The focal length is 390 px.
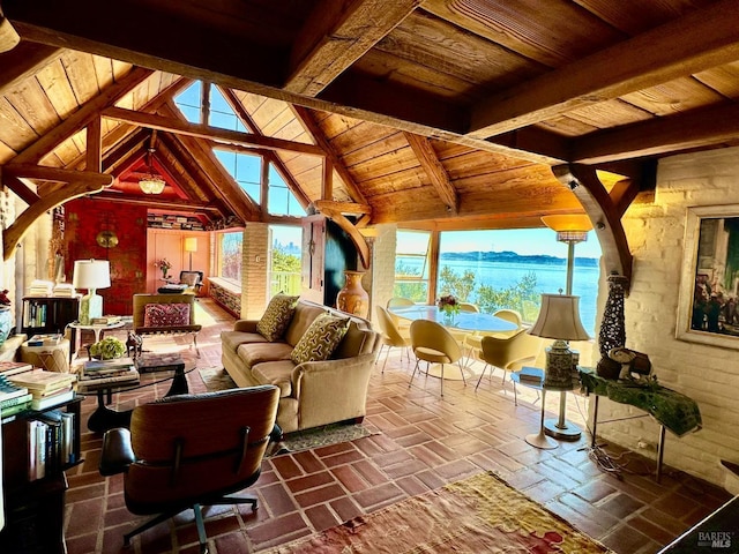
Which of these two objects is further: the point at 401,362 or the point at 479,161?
the point at 401,362

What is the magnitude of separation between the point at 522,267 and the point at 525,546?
15.7ft

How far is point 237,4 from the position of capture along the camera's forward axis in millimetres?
1388

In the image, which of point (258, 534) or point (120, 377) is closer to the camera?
point (258, 534)

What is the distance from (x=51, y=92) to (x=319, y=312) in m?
3.06

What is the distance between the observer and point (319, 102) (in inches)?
71.3

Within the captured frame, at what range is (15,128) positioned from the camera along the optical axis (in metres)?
3.46

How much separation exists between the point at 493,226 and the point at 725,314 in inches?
161

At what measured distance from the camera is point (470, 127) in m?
2.18

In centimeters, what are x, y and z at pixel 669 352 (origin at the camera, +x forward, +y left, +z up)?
(301, -233, -59)

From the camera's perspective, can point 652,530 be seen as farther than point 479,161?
No

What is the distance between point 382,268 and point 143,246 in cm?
614

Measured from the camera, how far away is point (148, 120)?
4723 mm

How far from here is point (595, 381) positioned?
9.96ft

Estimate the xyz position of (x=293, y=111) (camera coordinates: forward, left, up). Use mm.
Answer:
(5566, 1087, 2380)

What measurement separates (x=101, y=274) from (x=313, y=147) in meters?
3.19

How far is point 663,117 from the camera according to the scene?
7.72 ft

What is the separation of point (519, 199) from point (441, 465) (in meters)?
2.76

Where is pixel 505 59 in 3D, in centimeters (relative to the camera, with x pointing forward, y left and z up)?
(173, -60, 97)

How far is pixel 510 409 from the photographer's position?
398 cm

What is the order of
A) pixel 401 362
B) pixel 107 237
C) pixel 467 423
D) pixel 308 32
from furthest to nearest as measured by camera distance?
pixel 107 237
pixel 401 362
pixel 467 423
pixel 308 32

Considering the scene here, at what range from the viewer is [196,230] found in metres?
11.5

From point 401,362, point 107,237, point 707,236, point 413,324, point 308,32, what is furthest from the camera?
point 107,237
